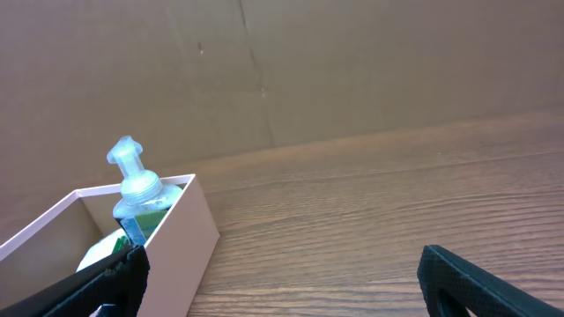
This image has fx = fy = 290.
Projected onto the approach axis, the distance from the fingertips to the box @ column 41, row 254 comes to 188 mm.
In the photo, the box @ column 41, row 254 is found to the left of the gripper.
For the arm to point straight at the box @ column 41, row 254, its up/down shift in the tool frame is 177 mm down.
